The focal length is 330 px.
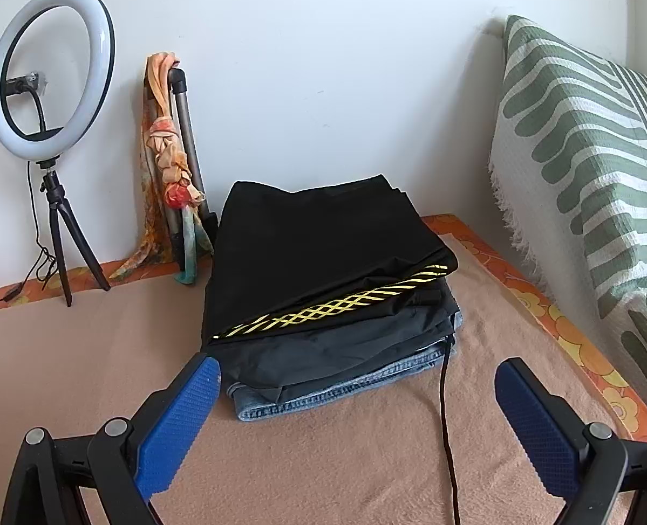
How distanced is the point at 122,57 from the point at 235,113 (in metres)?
0.223

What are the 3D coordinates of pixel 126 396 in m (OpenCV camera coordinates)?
(-0.216, 0.141, 0.295)

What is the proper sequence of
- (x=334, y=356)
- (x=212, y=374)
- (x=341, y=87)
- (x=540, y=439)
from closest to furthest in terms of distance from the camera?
(x=540, y=439) → (x=212, y=374) → (x=334, y=356) → (x=341, y=87)

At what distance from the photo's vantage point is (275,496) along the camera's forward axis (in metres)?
0.220

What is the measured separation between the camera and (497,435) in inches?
9.66

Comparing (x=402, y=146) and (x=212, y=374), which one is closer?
(x=212, y=374)

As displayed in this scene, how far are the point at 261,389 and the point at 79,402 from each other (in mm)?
229

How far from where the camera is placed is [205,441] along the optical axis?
262 mm

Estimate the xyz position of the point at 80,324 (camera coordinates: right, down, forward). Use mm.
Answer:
(-355, 85, 385)

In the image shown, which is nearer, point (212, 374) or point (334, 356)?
point (212, 374)

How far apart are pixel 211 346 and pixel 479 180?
2.265 feet

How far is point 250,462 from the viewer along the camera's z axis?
24.7 centimetres

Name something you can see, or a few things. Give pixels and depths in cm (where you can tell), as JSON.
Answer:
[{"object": "black cable", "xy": [450, 462]}, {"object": "peach blanket", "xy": [332, 506], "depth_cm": 21.2}]

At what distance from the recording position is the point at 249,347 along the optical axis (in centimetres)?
29.0

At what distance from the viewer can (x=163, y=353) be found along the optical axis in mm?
352

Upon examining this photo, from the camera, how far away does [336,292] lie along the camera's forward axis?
307 millimetres

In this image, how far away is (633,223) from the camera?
1.002ft

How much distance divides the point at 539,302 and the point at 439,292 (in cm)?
21.1
